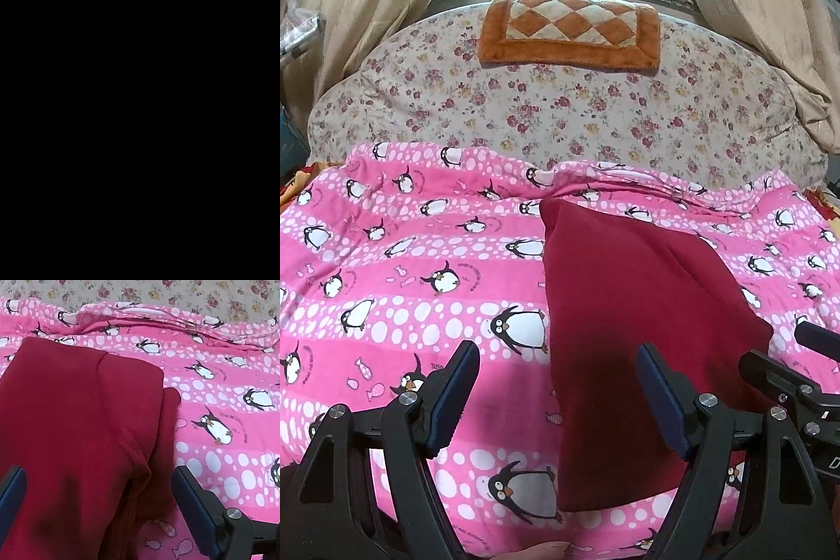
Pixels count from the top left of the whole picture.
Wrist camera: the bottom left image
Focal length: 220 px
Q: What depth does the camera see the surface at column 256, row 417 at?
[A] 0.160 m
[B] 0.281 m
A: [B]
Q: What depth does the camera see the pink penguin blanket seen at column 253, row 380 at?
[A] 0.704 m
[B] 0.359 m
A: [B]
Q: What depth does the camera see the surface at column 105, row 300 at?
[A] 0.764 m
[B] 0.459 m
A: [B]
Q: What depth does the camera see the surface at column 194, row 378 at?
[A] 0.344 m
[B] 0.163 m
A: [A]
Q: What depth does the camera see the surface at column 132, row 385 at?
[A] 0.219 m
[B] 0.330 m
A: [A]
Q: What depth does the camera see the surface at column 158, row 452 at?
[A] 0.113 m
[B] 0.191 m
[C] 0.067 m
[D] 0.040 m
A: [B]
